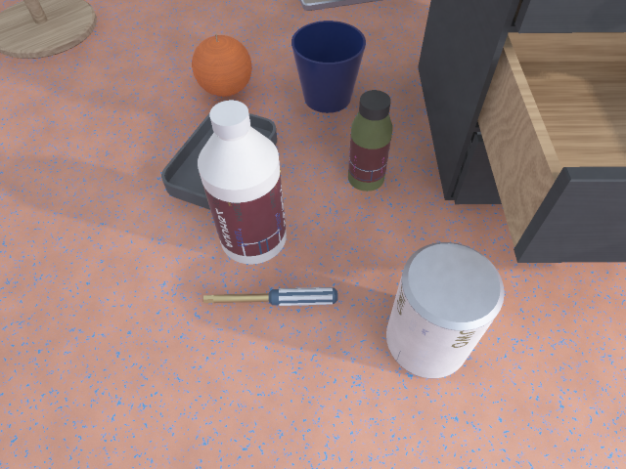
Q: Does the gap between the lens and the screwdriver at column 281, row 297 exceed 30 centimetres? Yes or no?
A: Yes.
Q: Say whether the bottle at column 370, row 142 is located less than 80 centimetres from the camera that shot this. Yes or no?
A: Yes.
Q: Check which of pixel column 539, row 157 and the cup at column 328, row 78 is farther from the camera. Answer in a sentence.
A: The cup at column 328, row 78 is further.
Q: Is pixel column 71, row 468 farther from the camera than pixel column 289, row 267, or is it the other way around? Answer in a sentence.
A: My answer is pixel column 289, row 267.
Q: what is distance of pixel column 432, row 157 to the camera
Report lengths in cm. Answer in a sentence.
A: It's roughly 57.0 centimetres from the lens.
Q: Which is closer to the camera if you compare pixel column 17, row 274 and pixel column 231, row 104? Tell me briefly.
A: Pixel column 231, row 104, it seems.
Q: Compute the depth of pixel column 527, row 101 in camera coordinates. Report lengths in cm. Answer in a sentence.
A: I'd say 34.9 centimetres.
